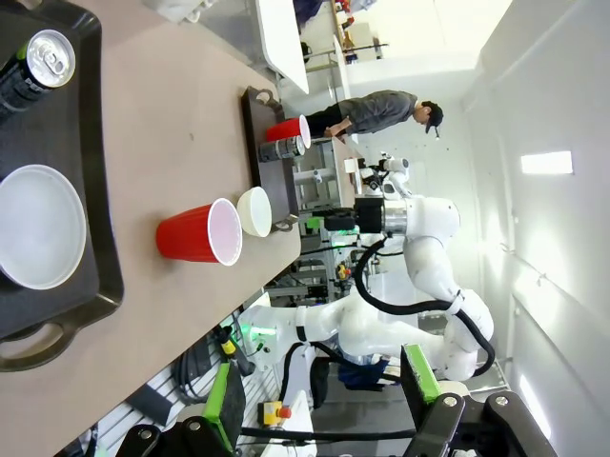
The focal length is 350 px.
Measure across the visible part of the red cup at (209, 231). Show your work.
Physical size ≈ 13.2 cm
Endpoints: (156, 231), (241, 231)
Size in the image = 241 - 156 = 85 px
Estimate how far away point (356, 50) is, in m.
4.216
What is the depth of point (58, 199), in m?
0.307
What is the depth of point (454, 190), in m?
4.827
